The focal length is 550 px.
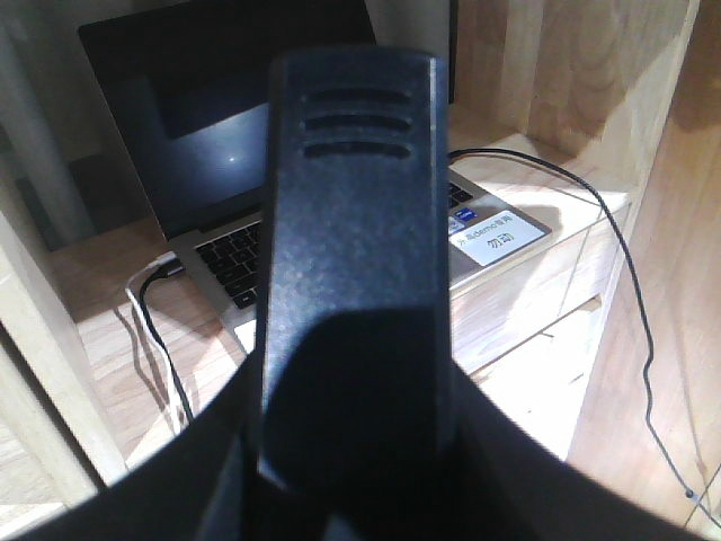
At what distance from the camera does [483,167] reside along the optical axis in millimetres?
672

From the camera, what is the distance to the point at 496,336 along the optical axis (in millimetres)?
602

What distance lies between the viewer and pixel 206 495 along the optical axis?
0.216ft

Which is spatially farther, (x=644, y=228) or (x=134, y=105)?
(x=644, y=228)

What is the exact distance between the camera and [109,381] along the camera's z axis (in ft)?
1.49

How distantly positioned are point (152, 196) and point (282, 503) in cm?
54.0

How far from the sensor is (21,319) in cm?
30.0

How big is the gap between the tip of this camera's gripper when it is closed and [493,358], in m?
0.54

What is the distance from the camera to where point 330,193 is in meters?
0.09

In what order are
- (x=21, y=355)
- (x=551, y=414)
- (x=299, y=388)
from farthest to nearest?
(x=551, y=414), (x=21, y=355), (x=299, y=388)

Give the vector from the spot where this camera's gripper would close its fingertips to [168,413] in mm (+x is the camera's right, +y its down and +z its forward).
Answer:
(-136, 98, 305)

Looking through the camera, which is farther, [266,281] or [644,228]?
[644,228]

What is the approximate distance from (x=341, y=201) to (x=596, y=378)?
87.7cm

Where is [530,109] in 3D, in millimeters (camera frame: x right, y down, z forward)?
(232, -172, 705)

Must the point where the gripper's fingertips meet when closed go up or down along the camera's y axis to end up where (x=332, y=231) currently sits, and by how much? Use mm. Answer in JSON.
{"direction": "up", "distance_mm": 32}

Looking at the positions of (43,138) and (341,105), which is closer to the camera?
(341,105)

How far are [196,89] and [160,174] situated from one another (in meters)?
0.10

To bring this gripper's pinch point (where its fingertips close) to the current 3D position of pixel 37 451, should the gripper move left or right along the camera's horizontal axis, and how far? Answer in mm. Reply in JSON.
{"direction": "left", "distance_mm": 188}

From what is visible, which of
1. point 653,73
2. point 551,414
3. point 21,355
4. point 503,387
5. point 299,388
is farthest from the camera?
point 551,414

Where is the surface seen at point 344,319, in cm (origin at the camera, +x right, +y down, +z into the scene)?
(0.0, 1.2, 8.6)

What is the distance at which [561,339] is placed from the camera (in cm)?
70.2

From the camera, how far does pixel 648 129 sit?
580 mm

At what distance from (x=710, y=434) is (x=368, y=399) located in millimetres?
893

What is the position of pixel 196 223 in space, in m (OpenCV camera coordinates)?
(-0.160, -0.023, 0.590)

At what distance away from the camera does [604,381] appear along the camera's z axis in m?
0.85

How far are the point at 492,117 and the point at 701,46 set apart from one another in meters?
0.27

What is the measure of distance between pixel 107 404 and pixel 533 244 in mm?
401
